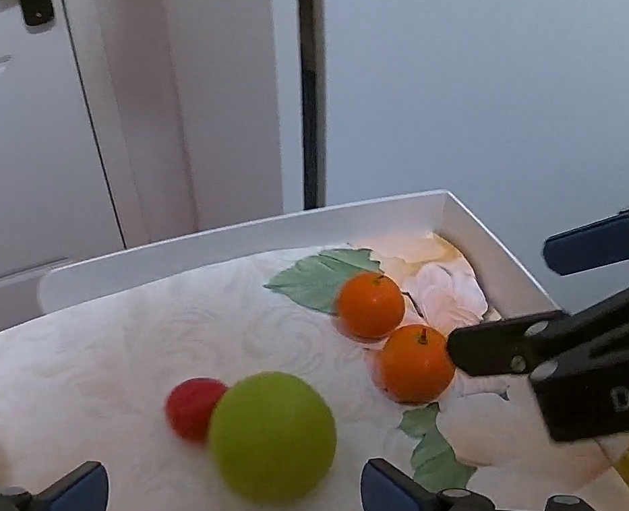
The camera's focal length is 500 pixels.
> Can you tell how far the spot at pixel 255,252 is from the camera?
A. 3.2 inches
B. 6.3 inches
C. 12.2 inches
C. 12.2 inches
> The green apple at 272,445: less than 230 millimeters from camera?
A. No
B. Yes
B. Yes
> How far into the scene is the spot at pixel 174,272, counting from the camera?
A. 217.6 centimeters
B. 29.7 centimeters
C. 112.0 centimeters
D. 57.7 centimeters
B. 29.7 centimeters
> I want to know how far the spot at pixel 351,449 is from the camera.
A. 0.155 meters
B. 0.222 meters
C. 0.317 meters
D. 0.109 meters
B. 0.222 meters
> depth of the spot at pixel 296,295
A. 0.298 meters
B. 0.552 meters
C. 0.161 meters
A. 0.298 meters
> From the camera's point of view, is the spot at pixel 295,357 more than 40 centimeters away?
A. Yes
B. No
B. No
